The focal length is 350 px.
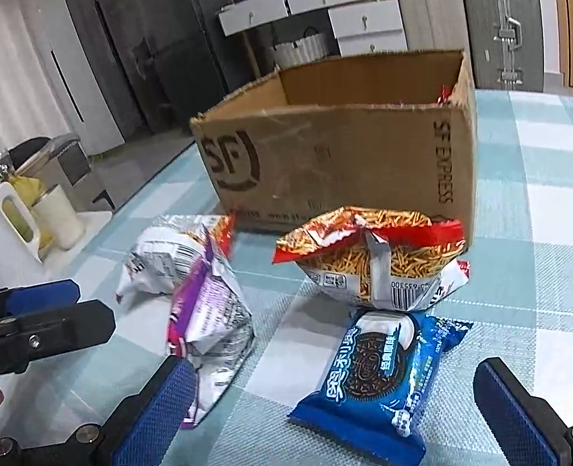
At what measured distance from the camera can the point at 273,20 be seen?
1792 millimetres

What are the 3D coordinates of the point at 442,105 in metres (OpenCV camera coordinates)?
(0.081, -0.070, 0.167)

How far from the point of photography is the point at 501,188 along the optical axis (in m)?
0.268

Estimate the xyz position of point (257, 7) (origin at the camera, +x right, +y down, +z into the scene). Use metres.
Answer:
(-0.210, -1.304, 1.724)

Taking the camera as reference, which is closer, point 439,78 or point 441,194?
point 441,194

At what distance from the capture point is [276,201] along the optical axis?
0.280 meters

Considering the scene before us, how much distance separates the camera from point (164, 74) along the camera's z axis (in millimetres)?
2399

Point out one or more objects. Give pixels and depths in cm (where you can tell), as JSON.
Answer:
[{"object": "white kettle", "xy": [4, 236]}, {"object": "blue cream-cookie packet", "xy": [374, 384], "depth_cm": 14.7}, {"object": "red-and-orange crispy-stick bag", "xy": [374, 258], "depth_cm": 15.2}]

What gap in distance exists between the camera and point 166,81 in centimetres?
242.9

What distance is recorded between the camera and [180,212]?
38.6 centimetres

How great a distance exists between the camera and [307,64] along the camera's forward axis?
14.07 inches

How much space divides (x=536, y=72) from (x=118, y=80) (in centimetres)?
311.0

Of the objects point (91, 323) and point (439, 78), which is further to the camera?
point (439, 78)

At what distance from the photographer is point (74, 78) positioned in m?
2.819

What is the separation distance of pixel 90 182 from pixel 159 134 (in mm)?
1254

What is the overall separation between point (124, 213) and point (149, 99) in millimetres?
2663

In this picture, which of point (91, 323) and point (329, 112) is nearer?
point (91, 323)

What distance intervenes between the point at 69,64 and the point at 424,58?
3.710 m
